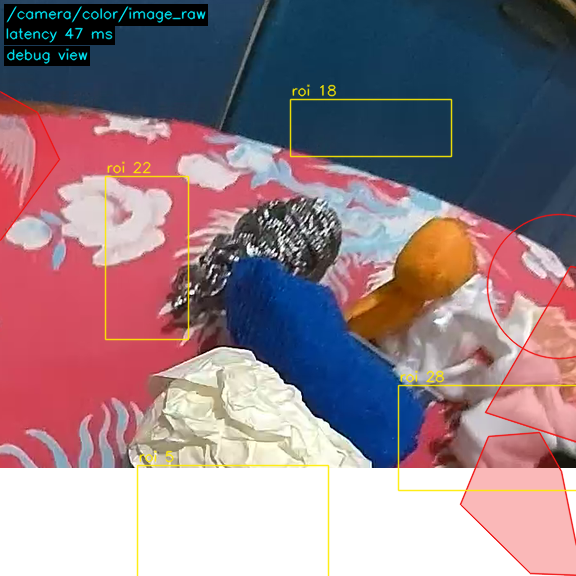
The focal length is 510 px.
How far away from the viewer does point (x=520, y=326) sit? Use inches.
7.9 inches
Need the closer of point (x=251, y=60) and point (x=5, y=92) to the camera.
point (x=5, y=92)
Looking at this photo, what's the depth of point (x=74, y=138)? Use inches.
11.4 inches
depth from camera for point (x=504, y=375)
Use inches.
7.4 inches
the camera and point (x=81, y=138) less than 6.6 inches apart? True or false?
false
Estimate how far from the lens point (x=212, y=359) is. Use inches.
4.6 inches
